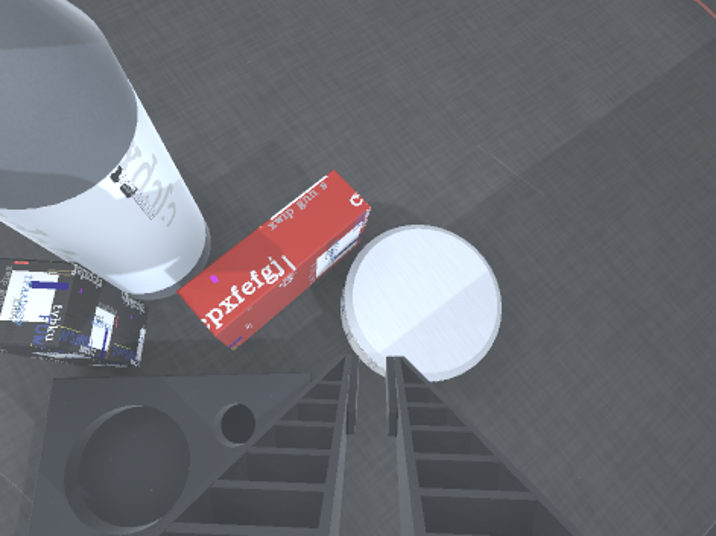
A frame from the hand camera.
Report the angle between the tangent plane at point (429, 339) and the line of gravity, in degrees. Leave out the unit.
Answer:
90
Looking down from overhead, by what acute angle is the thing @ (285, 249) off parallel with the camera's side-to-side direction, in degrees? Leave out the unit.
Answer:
43
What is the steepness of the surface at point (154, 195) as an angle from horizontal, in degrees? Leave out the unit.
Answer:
90
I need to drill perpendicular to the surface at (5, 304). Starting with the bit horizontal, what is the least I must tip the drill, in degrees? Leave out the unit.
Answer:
90
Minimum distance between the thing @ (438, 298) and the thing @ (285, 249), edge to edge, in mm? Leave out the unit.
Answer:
9
